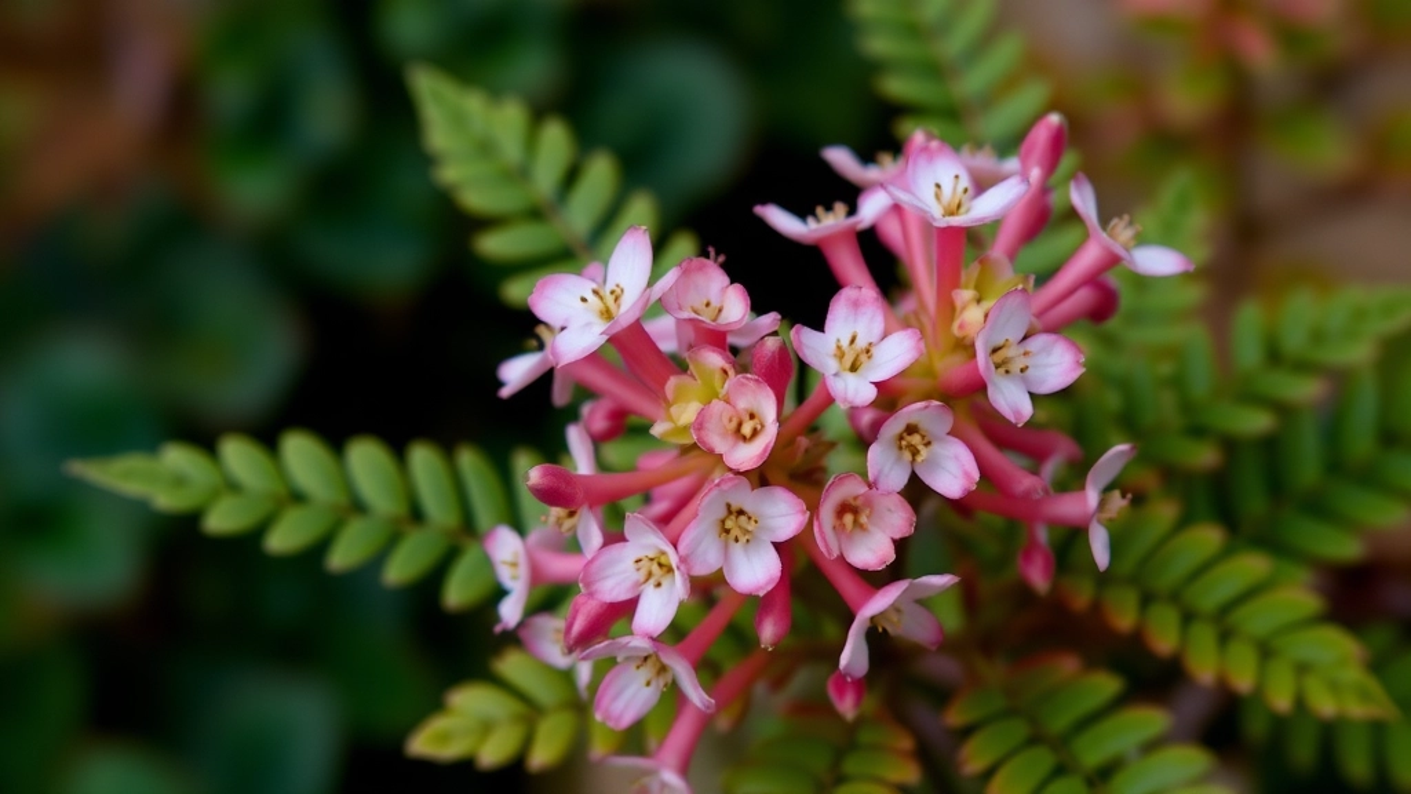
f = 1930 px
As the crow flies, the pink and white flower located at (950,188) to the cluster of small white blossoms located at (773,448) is 35 mm.
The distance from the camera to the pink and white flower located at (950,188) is 205 mm.
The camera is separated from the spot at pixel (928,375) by 202 mm.
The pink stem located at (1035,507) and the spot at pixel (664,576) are 41 mm apart.
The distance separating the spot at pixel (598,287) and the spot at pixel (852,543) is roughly 38 mm.
